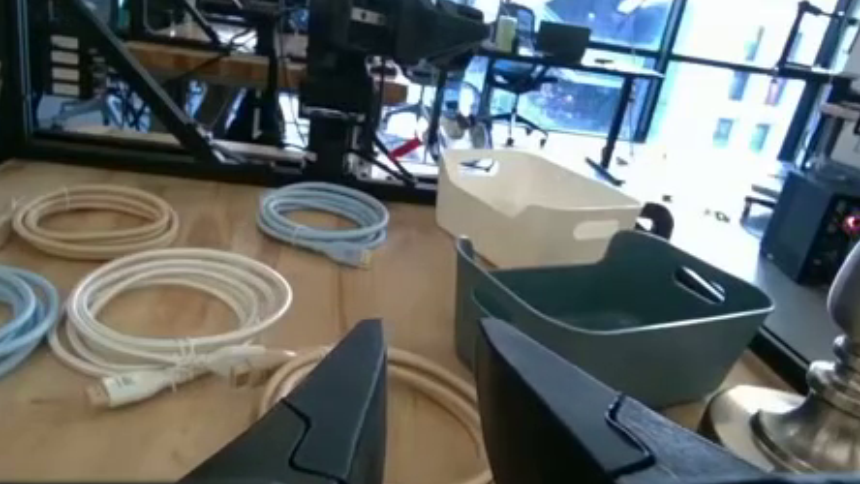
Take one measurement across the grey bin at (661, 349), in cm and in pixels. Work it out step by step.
Physical size ≈ 19.7 cm
Edge pixels: (457, 278), (749, 342)
Size in pixels = √((749 − 457)² + (342 − 278)²) = 299 px
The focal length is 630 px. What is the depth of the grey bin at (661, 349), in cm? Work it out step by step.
Distance = focal length × physical size ÷ size in pixels = 630 × 19.7 ÷ 299 = 41.5 cm
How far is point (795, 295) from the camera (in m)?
3.098
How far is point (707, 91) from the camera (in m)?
4.350
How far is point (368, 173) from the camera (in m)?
0.773
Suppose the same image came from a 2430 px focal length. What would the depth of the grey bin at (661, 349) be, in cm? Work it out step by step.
Distance = focal length × physical size ÷ size in pixels = 2430 × 19.7 ÷ 299 = 160.1 cm
